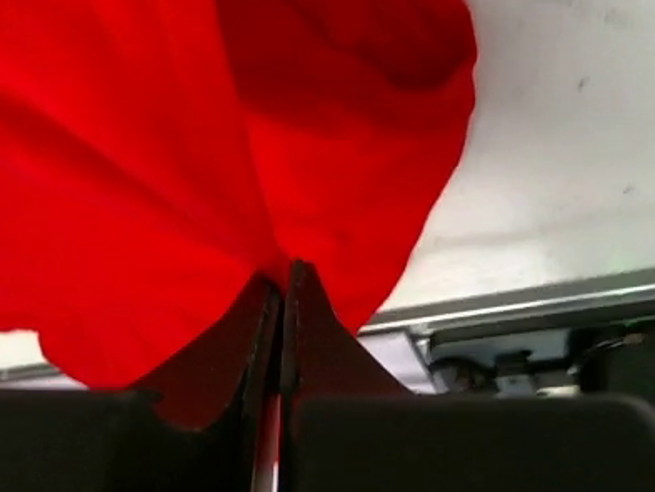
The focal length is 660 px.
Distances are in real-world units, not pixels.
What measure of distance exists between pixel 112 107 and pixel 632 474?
22.4 cm

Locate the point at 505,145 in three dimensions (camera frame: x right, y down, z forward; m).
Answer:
(0.069, -0.039, 0.252)

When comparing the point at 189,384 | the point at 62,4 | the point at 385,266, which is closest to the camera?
the point at 189,384

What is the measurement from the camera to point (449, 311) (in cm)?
33.0

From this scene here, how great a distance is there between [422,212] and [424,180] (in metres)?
0.018

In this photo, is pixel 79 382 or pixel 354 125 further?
pixel 79 382

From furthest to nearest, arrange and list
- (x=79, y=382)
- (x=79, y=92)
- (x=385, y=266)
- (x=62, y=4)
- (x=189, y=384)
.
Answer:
(x=79, y=382) > (x=385, y=266) > (x=79, y=92) > (x=62, y=4) > (x=189, y=384)

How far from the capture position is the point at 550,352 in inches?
13.28

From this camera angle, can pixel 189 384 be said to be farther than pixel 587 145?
No

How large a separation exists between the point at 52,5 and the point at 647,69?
0.201 m

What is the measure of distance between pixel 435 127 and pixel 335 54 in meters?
0.046

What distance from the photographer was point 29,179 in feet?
0.929

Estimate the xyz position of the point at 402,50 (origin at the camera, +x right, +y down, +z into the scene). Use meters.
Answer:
(0.026, -0.067, 0.220)

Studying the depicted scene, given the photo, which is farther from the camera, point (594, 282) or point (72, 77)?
point (594, 282)

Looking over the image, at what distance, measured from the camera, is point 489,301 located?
0.321 metres

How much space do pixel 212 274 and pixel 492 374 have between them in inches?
6.31

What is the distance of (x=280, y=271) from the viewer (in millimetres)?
136

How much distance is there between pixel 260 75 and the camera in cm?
22.9

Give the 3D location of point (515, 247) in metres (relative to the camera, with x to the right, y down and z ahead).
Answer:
(0.083, 0.000, 0.291)

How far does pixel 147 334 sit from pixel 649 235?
0.835ft

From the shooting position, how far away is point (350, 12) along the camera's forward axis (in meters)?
0.211

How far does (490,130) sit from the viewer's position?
24.7 cm

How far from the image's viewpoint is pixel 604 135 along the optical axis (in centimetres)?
24.2
